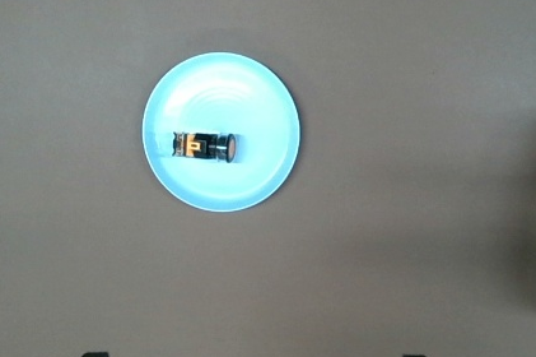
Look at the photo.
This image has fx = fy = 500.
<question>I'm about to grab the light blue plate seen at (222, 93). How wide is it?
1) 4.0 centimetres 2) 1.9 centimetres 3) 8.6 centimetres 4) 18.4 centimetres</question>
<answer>4)</answer>
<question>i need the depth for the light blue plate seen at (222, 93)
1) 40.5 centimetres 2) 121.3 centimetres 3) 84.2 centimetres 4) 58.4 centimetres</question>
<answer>4)</answer>
